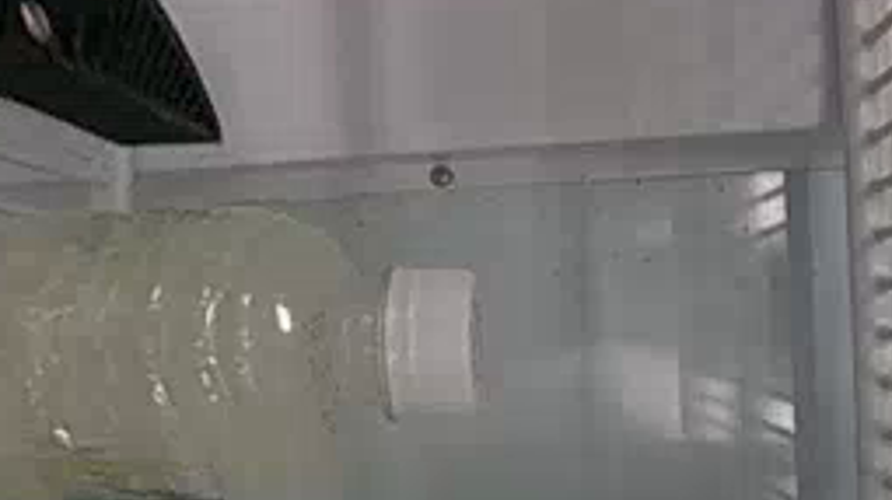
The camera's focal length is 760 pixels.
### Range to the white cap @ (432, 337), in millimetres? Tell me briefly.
The camera is separated from the white cap @ (432, 337) by 145 millimetres.

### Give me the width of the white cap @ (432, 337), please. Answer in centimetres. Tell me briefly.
The white cap @ (432, 337) is approximately 1.7 centimetres in width.

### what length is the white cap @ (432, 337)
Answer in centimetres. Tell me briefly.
Lengthwise, the white cap @ (432, 337) comes in at around 2.7 centimetres.

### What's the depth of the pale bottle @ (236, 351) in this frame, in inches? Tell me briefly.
Relative to the camera, the pale bottle @ (236, 351) sits at a depth of 5.6 inches.

